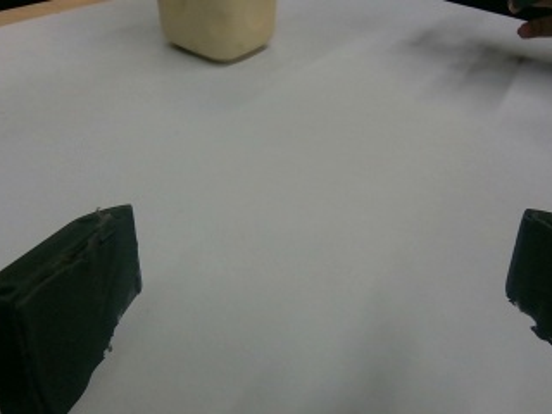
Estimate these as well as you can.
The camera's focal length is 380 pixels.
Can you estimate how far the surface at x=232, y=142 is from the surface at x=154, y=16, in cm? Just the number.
23.6
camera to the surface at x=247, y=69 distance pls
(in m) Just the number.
0.320
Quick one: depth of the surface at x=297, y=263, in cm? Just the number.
17.8
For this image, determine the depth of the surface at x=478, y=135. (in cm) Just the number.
27.3
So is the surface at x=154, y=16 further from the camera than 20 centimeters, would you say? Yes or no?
Yes.
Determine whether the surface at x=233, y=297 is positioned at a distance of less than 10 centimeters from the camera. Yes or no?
No.
